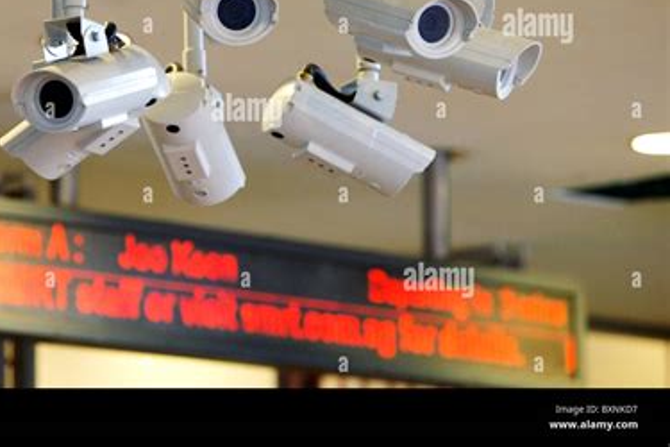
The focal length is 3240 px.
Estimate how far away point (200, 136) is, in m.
4.007
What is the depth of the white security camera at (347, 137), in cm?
398.4
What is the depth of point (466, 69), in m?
3.866
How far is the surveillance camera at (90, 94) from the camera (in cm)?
378.1
